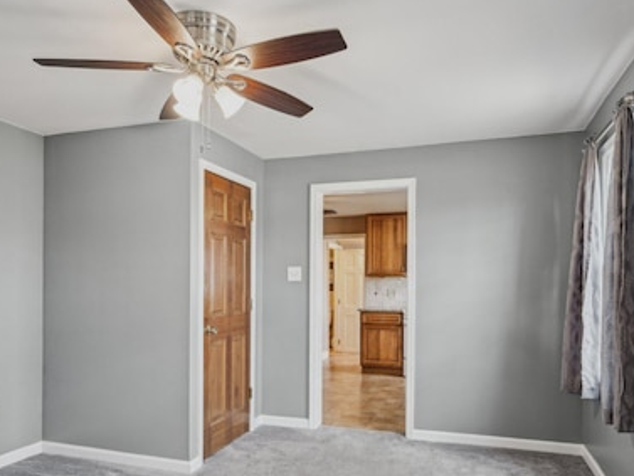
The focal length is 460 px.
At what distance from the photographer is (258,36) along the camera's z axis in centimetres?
218

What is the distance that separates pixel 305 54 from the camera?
177 centimetres

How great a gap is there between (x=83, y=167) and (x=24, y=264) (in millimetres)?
838

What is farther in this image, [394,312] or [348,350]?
[348,350]

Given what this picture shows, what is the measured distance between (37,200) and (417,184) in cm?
296

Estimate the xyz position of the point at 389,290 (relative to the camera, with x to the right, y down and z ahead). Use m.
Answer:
(1.07, 0.79, 6.69)

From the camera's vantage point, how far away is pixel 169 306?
10.4 ft

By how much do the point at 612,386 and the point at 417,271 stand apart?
1789 millimetres

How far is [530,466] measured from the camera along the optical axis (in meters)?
3.07

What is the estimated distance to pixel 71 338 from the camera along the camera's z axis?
11.2 ft

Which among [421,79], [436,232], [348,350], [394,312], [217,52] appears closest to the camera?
[217,52]

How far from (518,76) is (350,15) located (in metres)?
1.12

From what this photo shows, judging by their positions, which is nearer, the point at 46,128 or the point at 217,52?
the point at 217,52

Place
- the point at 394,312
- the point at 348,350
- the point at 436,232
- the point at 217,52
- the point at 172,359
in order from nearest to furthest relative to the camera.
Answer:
the point at 217,52
the point at 172,359
the point at 436,232
the point at 394,312
the point at 348,350

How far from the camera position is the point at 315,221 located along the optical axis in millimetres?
4126

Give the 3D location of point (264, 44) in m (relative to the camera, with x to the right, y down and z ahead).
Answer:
(-0.18, -0.68, 1.73)

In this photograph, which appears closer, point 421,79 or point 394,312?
point 421,79

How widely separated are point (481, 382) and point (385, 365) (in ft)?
9.71

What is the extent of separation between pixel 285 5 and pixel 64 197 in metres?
2.46

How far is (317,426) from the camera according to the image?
394 cm

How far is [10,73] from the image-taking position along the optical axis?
2588 mm

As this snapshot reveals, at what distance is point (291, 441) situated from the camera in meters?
3.60

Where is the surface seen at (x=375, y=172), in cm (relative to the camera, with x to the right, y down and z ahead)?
(51, -54, 400)
